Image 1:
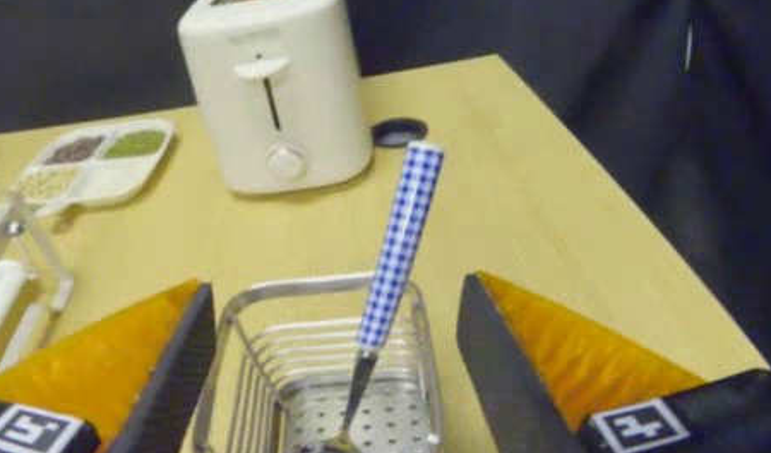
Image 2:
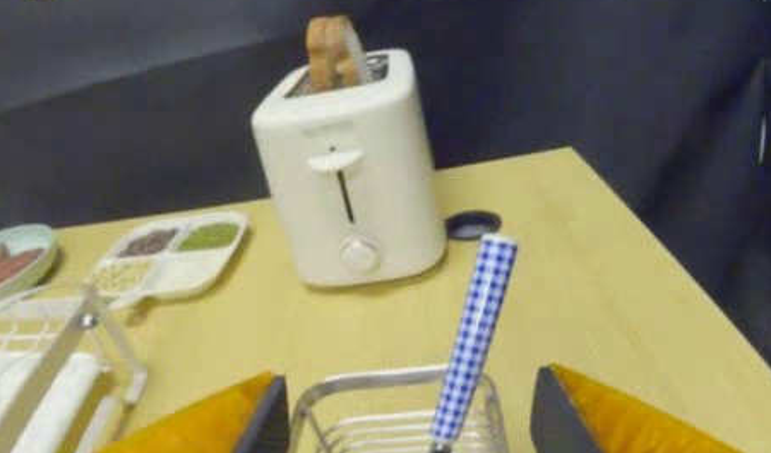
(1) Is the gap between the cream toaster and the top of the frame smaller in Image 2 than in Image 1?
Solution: No.
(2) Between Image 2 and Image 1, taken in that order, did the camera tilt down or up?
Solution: Down.
